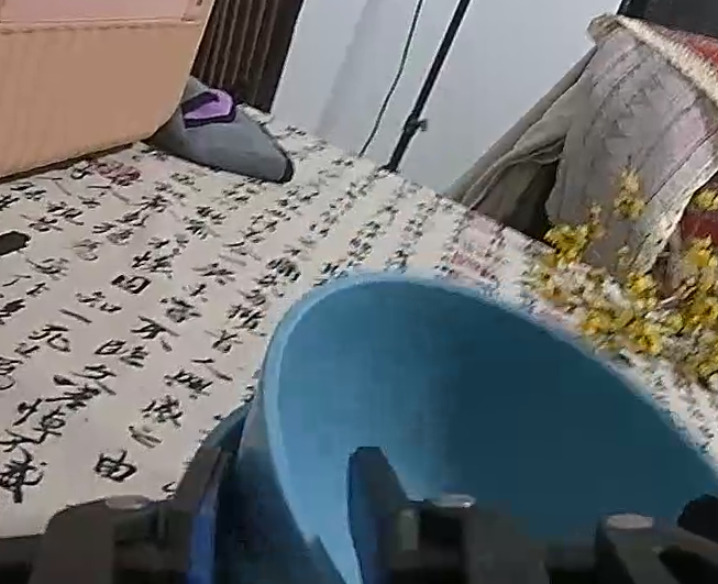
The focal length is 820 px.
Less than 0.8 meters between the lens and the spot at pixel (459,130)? No
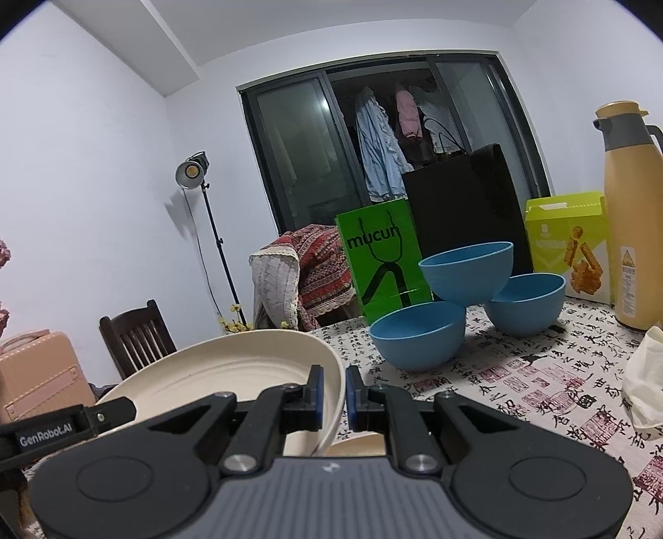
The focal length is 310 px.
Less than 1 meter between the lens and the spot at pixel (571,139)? No
